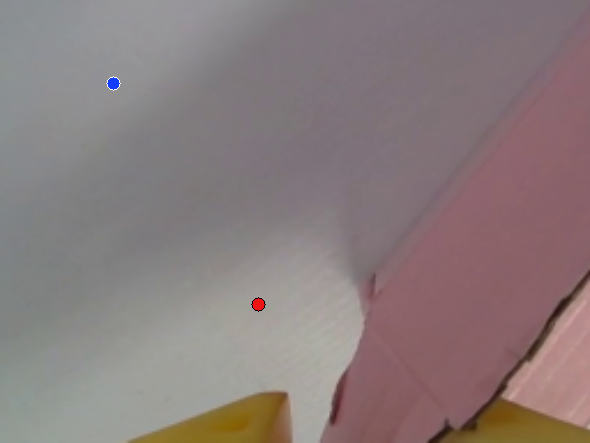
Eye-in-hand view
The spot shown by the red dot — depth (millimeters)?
Its depth is about 214 millimetres.

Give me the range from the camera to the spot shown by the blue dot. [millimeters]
It's roughly 217 millimetres from the lens.

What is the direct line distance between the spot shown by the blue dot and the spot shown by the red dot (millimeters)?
Best guess: 95 millimetres.

